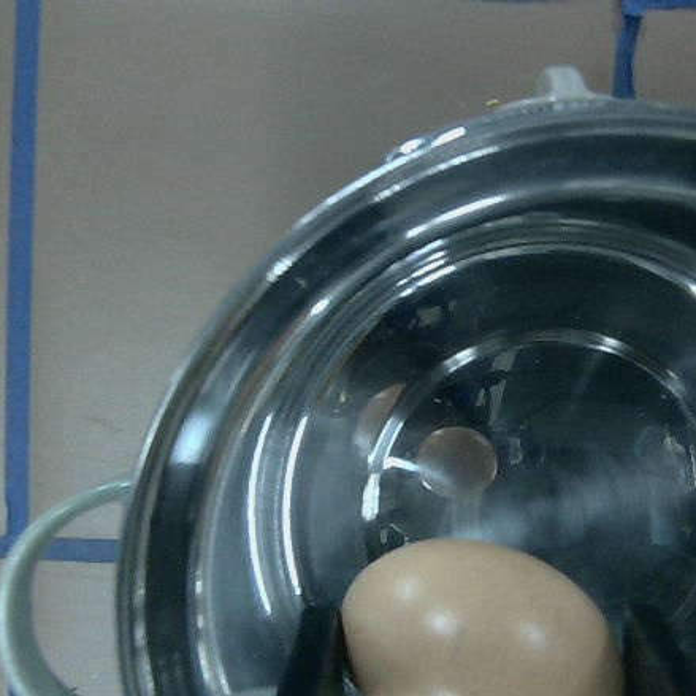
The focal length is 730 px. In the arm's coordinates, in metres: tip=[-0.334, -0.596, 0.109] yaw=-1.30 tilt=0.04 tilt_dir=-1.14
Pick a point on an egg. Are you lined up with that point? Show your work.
Egg: at (481, 641)
Where the gripper would land: (479, 646)
Error right in the picture ≈ -0.002 m
Error up in the picture ≈ 0.011 m
Picture right, in the arm's axes = (cos(yaw), sin(yaw)) = (cos(-1.30), sin(-1.30)) = (0.267, -0.964)
Picture up, in the arm's axes = (-sin(yaw), cos(yaw)) = (0.964, 0.267)
Move = error right × picture right + error up × picture up = -0.002 × (0.267, -0.964) + 0.011 × (0.964, 0.267) = (0.010, 0.005) m
Target = tip + move = (-0.334, -0.596) + (0.010, 0.005) = (-0.324, -0.591) m
Length of the move = √(0.010² + 0.005²) = 0.011 m
Lined up (within 0.02 m)? 0.011 < 0.02, so yes
